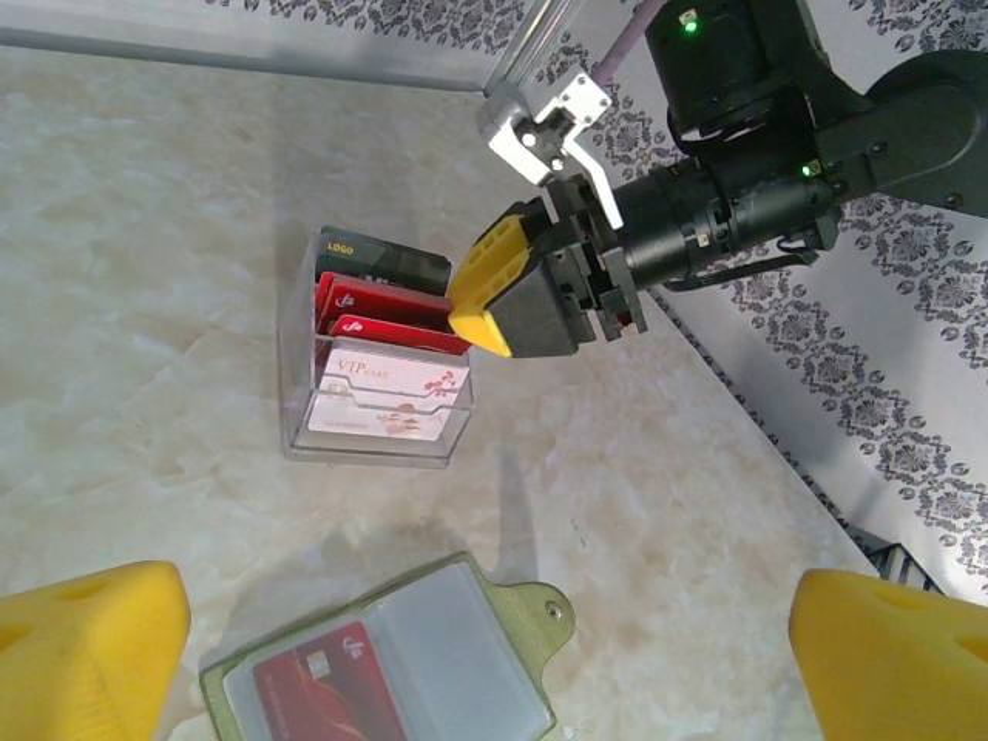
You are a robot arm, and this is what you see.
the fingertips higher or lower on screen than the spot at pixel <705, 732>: Higher.
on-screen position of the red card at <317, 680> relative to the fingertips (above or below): Below.
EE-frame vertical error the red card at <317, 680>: 6.8 inches down.
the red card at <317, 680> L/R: Left.
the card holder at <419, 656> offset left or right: 1.4 inches to the left.
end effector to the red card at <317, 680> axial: 4.5 inches.
